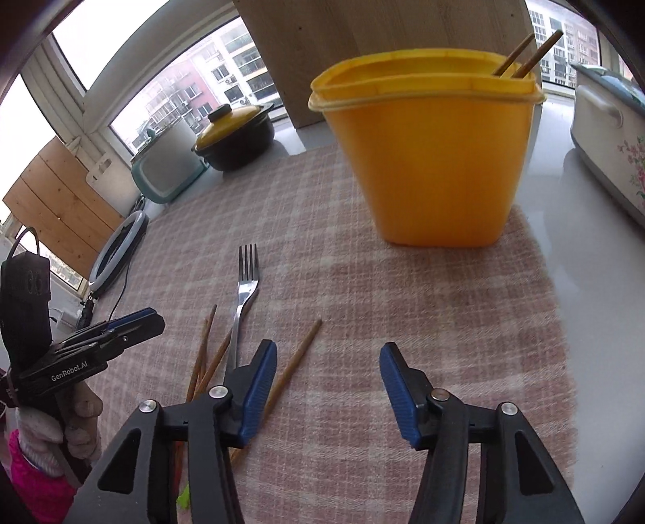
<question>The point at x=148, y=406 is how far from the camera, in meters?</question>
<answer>0.061 meters</answer>
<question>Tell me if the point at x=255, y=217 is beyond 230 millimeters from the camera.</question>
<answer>yes</answer>
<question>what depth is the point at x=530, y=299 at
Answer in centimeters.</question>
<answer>14.1 centimeters</answer>
